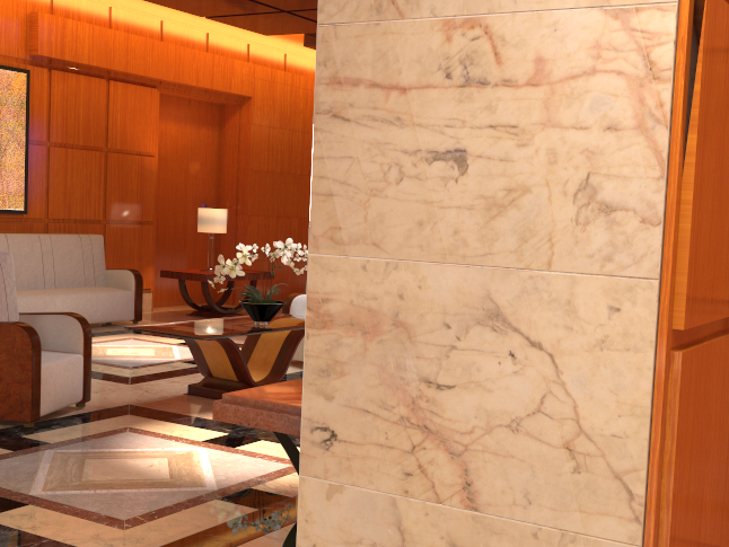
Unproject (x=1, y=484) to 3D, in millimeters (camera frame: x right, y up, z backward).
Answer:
(-1651, -962, -4616)

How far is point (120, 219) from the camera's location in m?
11.5

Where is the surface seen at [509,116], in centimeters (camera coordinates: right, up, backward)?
(34, 37, -234)

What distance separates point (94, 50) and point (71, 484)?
7188mm

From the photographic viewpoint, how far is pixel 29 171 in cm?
1041

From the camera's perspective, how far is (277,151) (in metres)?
13.6

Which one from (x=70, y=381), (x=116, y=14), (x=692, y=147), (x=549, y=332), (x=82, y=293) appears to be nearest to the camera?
(x=692, y=147)

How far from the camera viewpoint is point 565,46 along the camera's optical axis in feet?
7.41

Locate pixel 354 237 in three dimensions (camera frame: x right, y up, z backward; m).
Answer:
(-0.02, 0.09, -2.58)

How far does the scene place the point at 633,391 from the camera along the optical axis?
220 cm

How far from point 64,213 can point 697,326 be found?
937cm

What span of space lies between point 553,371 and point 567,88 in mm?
649

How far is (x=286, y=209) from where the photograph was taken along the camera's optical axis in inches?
546

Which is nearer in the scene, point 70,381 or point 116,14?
point 70,381

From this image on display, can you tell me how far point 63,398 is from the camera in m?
6.05

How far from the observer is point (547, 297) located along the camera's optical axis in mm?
2298

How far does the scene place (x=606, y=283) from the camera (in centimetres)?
222

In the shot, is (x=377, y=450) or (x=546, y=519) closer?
(x=546, y=519)

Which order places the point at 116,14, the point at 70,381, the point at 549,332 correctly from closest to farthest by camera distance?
the point at 549,332, the point at 70,381, the point at 116,14

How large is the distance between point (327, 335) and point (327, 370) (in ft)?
0.30

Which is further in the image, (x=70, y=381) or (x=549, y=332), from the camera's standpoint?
(x=70, y=381)

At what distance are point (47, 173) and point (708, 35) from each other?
9404 millimetres

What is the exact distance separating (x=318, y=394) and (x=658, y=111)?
1132 millimetres
